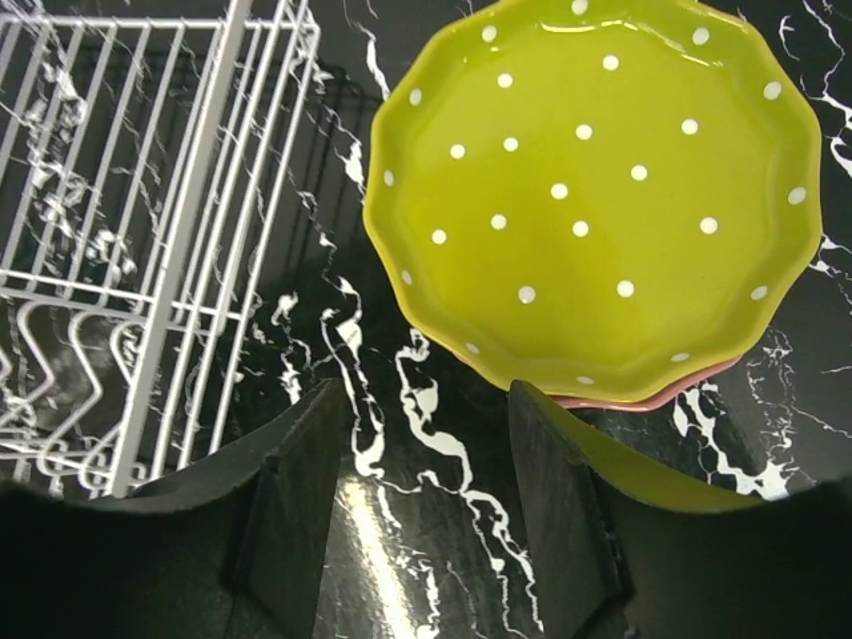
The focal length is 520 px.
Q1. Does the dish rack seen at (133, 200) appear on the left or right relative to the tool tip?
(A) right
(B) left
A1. B

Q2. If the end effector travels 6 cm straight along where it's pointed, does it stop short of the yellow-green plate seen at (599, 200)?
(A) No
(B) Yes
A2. B

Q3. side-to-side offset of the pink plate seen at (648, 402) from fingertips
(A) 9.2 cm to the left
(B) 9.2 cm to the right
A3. B

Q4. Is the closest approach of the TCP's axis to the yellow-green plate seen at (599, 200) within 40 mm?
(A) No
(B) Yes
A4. A

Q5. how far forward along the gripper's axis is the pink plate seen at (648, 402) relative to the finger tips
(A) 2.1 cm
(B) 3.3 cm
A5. B

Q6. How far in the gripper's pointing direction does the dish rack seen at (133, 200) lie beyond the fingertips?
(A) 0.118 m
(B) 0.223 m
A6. B

